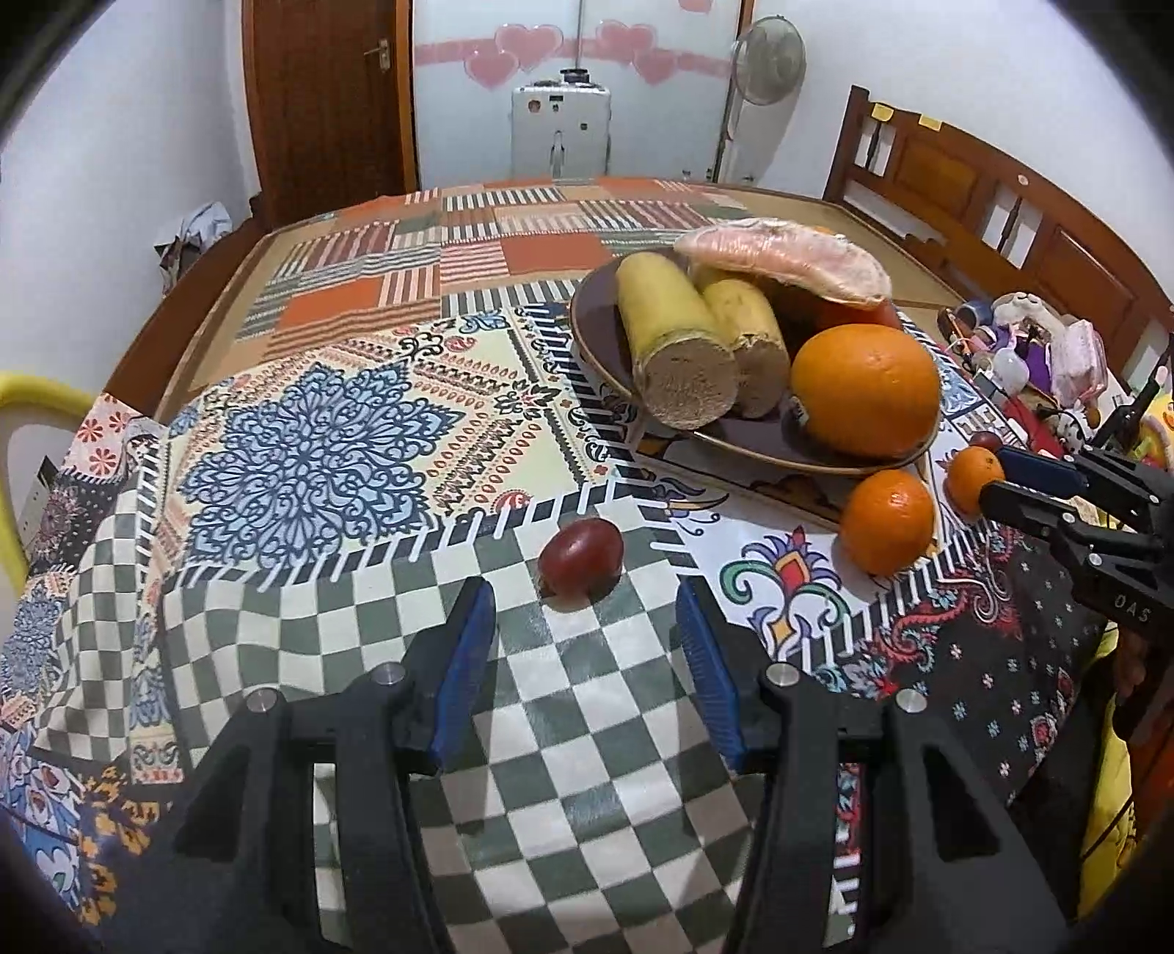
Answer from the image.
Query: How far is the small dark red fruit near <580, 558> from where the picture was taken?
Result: About 13.1 cm from the camera.
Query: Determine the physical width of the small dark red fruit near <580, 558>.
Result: Looks like 2.8 cm.
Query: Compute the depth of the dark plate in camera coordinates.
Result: 16.9 cm.
